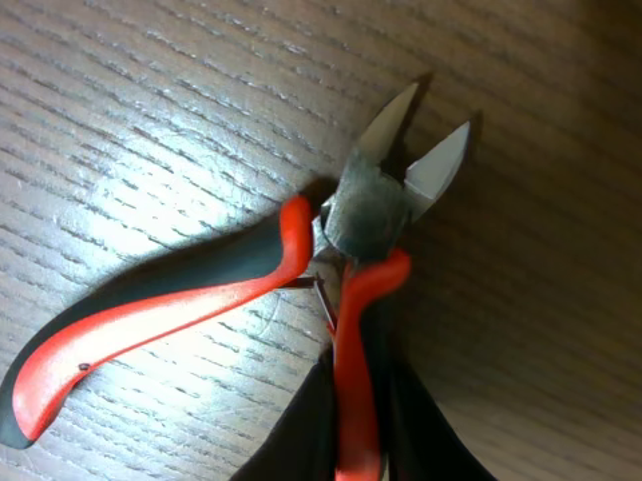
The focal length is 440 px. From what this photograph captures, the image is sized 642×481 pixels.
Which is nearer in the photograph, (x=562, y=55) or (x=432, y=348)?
(x=562, y=55)

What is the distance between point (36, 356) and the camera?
0.311 feet

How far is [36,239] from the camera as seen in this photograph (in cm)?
9.1

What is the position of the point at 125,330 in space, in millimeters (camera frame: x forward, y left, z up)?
(89, 38, -18)

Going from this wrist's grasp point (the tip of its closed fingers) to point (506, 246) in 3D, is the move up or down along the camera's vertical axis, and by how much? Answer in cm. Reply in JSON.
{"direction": "up", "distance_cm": 3.3}

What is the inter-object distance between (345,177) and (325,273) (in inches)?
0.78

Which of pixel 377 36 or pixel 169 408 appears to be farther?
pixel 169 408

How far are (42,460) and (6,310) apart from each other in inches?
1.70

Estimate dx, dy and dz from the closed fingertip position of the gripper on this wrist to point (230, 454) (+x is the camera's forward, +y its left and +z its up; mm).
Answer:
(13, 30, -18)

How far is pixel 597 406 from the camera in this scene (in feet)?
0.301

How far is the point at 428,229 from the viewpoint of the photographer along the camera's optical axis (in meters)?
0.081

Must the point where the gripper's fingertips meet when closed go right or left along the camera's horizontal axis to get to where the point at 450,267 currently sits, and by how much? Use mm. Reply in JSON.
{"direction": "right", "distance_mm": 17}

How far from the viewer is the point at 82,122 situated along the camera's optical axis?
0.081 meters

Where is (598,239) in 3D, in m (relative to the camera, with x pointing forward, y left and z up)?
(0.078, -0.053, 0.000)

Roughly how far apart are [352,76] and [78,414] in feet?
0.324

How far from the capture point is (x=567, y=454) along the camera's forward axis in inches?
3.83

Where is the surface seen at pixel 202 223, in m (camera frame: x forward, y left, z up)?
(0.085, 0.022, 0.003)

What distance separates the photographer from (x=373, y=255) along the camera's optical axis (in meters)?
0.077

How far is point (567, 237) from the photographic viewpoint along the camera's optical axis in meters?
0.078

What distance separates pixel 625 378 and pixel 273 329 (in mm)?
77

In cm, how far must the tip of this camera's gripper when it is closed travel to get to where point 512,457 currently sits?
4.2

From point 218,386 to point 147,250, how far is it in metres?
0.035

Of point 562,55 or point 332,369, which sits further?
point 332,369

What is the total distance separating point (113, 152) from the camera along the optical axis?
8.2 centimetres
